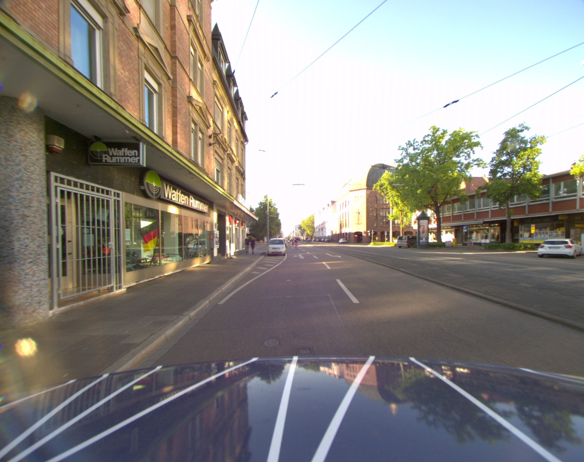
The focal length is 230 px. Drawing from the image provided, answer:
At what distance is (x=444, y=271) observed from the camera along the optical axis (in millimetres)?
9619

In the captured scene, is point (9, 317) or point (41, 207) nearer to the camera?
point (9, 317)

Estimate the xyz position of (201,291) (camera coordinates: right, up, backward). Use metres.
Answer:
(-2.78, -1.87, -6.96)

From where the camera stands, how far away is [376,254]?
18.5m

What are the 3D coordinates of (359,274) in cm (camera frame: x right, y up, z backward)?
(288, -187, -957)

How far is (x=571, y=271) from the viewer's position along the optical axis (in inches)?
349

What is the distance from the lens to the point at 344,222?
79397 millimetres

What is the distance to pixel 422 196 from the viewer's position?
3147 centimetres

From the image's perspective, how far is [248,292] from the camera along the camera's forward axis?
7.13 metres

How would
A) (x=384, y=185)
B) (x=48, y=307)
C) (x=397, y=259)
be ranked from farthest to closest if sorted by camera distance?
(x=384, y=185), (x=397, y=259), (x=48, y=307)

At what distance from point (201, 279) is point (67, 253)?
408cm

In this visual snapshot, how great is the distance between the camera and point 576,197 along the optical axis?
22093mm

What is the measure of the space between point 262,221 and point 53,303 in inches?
2458

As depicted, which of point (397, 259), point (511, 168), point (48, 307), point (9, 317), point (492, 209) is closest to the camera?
point (9, 317)

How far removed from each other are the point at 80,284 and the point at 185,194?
5.25 m

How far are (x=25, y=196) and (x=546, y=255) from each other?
95.6 feet

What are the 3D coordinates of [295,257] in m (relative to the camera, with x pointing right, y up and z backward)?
(0.28, -2.32, -19.39)

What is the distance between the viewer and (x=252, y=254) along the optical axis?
22.8 metres

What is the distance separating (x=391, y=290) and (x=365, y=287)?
2.65 feet

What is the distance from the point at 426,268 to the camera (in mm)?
10282

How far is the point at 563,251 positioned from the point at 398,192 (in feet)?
92.2

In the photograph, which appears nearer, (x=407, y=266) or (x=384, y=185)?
(x=407, y=266)

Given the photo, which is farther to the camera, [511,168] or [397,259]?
[511,168]
